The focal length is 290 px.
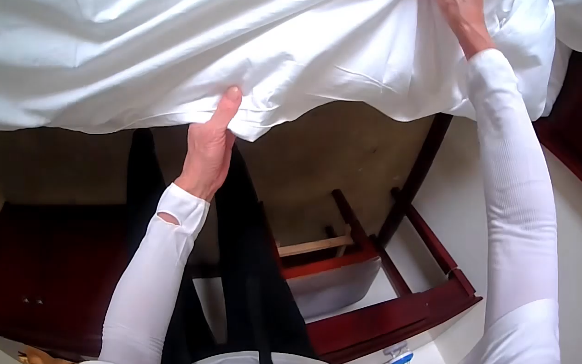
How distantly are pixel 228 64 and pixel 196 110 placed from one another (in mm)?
68

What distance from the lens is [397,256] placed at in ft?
4.770

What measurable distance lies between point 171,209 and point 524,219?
362 mm

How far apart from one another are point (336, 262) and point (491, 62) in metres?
0.957

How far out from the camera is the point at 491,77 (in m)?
0.209

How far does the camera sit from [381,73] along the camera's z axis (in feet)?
1.075

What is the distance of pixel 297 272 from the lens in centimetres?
98.3

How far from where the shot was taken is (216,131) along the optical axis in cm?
29.9

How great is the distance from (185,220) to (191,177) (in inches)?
1.93

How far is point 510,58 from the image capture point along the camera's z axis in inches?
9.90

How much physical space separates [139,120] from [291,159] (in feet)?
2.721

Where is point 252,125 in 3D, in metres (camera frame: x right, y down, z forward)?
(-0.042, -0.061, 0.302)

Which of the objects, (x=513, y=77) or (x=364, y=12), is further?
(x=364, y=12)

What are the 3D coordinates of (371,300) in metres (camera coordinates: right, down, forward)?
(0.394, 0.594, 1.288)

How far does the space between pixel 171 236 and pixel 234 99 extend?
16.9 centimetres

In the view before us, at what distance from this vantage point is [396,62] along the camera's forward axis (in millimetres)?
323

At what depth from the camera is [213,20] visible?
237 mm

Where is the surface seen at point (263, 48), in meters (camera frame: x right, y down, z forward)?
(-0.028, -0.136, 0.267)

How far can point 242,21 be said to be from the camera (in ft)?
0.813
